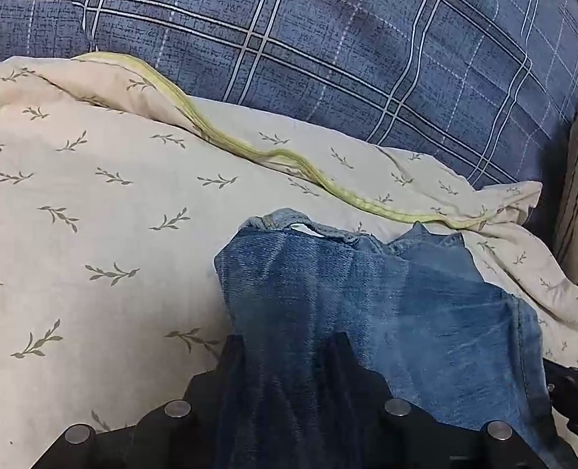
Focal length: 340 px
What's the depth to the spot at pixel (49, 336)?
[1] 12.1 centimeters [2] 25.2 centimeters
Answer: [1]
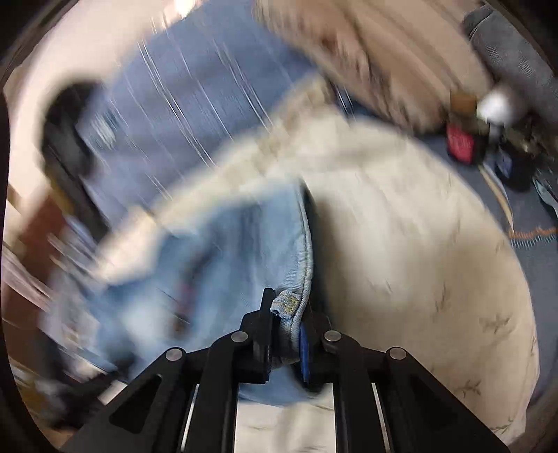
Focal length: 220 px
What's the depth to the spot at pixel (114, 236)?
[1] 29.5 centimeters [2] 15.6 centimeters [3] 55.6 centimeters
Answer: [3]
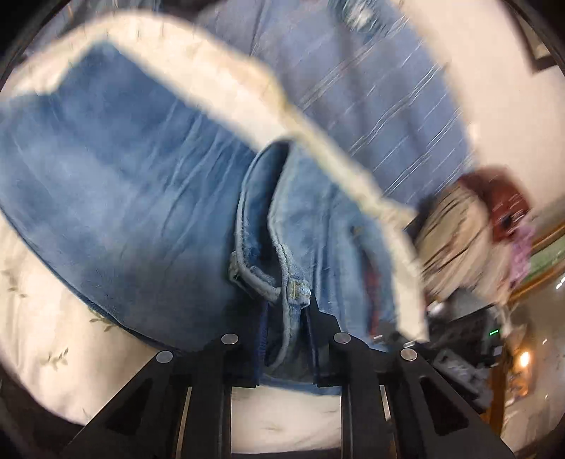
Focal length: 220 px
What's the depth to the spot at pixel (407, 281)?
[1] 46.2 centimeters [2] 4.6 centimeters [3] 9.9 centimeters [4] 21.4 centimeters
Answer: [1]
